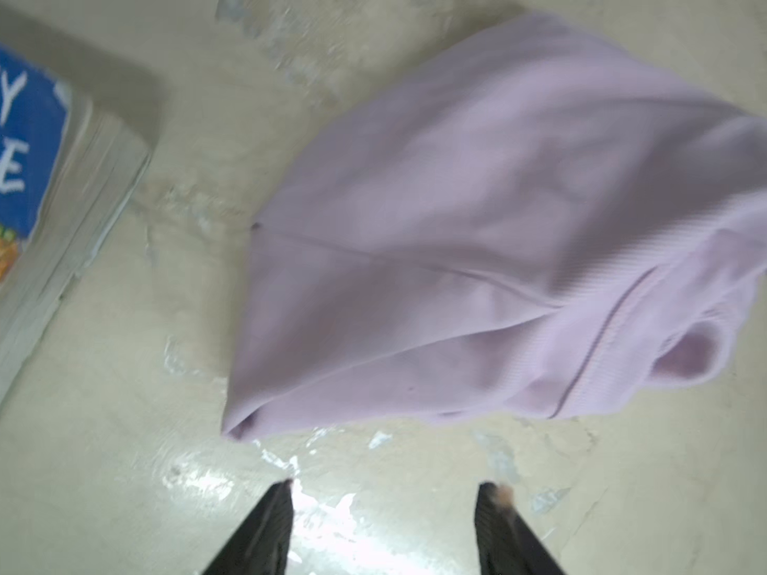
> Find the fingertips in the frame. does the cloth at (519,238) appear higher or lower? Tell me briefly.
In the frame, the cloth at (519,238) appears higher than the fingertips.
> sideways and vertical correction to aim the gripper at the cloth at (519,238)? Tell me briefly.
Approximately 2.0 inches to the right and 2.0 inches up.
